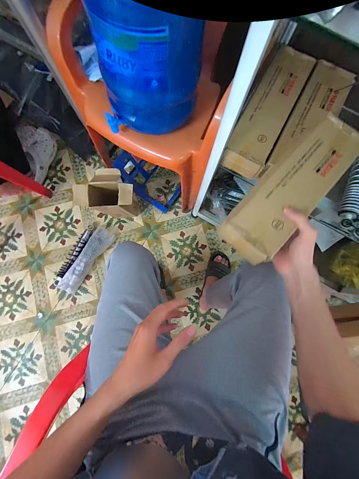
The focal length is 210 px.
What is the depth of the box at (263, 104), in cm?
56.0
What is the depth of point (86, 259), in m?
0.955
